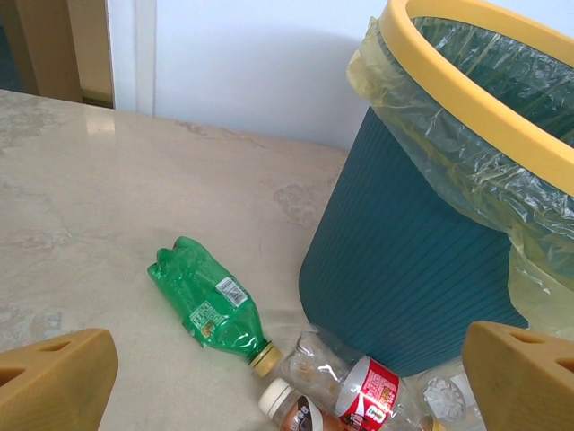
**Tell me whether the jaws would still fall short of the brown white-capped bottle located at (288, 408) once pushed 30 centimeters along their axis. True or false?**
False

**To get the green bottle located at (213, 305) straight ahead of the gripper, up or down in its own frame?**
Down

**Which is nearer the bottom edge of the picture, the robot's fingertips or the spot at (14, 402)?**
The spot at (14, 402)

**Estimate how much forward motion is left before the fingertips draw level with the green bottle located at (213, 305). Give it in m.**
0.199 meters

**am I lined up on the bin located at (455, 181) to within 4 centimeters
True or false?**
False

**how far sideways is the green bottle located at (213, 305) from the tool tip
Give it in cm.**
Left by 7.1 centimeters

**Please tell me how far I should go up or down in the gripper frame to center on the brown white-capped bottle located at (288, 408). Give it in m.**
Down by 0.213 meters

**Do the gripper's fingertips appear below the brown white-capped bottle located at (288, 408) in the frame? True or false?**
False

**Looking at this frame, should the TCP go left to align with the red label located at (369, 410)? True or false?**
False

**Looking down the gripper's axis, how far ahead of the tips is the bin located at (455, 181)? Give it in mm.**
92 millimeters

